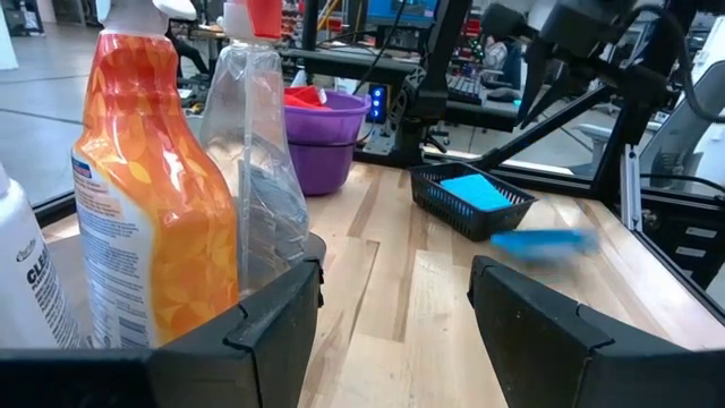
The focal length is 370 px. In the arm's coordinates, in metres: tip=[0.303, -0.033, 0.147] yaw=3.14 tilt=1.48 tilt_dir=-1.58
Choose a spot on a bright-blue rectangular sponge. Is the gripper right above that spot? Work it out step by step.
Bright-blue rectangular sponge: pixel (469, 187)
Going straight down, the gripper lands: below the picture
Gap right in the picture ≈ 0.154 m
Gap up in the picture ≈ 0.403 m
Picture right, in the arm's axes = (cos(yaw), sin(yaw)) = (cos(3.14), sin(3.14)) = (-1.000, 0.002)
Picture up, in the arm's axes = (-sin(yaw), cos(yaw)) = (-0.002, -1.000)
Move = gap right × picture right + gap up × picture up = 0.154 × (-1.000, 0.002) + 0.403 × (-0.002, -1.000) = (-0.155, -0.403) m
Target = tip + move = (0.303, -0.033) + (-0.155, -0.403) = (0.148, -0.436) m
Distance to move = √((-0.155)² + (-0.403)²) = 0.432 m
Lined up (within 0.02 m)? 0.432 ≥ 0.02, so no
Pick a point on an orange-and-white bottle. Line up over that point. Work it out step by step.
Orange-and-white bottle: pixel (156, 217)
Going straight down, the gripper lands: below the picture
Gap right in the picture ≈ -0.114 m
Gap up in the picture ≈ 0.076 m
Picture right, in the arm's axes = (cos(yaw), sin(yaw)) = (cos(3.14), sin(3.14)) = (-1.000, 0.002)
Picture up, in the arm's axes = (-sin(yaw), cos(yaw)) = (-0.002, -1.000)
Move = gap right × picture right + gap up × picture up = -0.114 × (-1.000, 0.002) + 0.076 × (-0.002, -1.000) = (0.114, -0.076) m
Target = tip + move = (0.303, -0.033) + (0.114, -0.076) = (0.417, -0.109) m
Distance to move = √(0.114² + (-0.076)²) = 0.137 m
Lined up before the move (within 0.02 m)? 0.137 ≥ 0.02, so no
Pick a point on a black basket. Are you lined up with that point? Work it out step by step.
Black basket: pixel (477, 222)
Going straight down, the gripper lands: below the picture
Gap right in the picture ≈ 0.146 m
Gap up in the picture ≈ 0.320 m
Picture right, in the arm's axes = (cos(yaw), sin(yaw)) = (cos(3.14), sin(3.14)) = (-1.000, 0.002)
Picture up, in the arm's axes = (-sin(yaw), cos(yaw)) = (-0.002, -1.000)
Move = gap right × picture right + gap up × picture up = 0.146 × (-1.000, 0.002) + 0.320 × (-0.002, -1.000) = (-0.147, -0.320) m
Target = tip + move = (0.303, -0.033) + (-0.147, -0.320) = (0.156, -0.353) m
Distance to move = √((-0.147)² + (-0.320)²) = 0.352 m
Lined up (within 0.02 m)? 0.352 ≥ 0.02, so no
